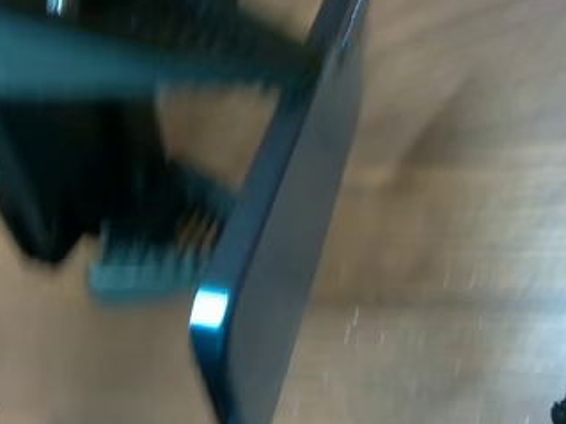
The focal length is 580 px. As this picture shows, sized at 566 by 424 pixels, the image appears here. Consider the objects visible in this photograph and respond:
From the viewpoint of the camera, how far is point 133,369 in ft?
1.291

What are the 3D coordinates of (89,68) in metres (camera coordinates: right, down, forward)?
(-0.046, -0.034, 0.136)

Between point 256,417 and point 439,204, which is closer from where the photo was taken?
point 256,417

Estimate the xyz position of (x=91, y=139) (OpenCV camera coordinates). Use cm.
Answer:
(-6.6, -2.5, 19.8)

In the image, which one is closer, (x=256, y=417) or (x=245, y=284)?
(x=245, y=284)

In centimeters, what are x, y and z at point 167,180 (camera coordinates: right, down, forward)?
(-4.6, -1.3, 23.0)

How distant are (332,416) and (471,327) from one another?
0.089 metres

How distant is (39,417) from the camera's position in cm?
43.2

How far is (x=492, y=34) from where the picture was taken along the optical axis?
0.315m

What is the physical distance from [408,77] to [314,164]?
0.202m

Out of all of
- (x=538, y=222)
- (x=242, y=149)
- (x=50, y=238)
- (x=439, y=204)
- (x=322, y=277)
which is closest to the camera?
(x=50, y=238)

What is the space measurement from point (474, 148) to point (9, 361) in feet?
1.302

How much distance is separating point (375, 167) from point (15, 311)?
0.334m

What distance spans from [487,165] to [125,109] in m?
0.188

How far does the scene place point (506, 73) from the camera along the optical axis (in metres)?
0.306

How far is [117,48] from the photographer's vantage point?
5.24 inches

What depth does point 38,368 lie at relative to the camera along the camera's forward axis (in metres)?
0.445

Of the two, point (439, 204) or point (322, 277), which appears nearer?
point (439, 204)

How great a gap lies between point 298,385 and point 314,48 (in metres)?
0.228

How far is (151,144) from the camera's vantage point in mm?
223

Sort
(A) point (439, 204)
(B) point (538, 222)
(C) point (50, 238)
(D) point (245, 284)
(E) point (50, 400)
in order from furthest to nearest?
(E) point (50, 400) > (A) point (439, 204) > (B) point (538, 222) > (C) point (50, 238) > (D) point (245, 284)

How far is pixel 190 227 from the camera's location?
222mm

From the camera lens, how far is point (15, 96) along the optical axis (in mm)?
151
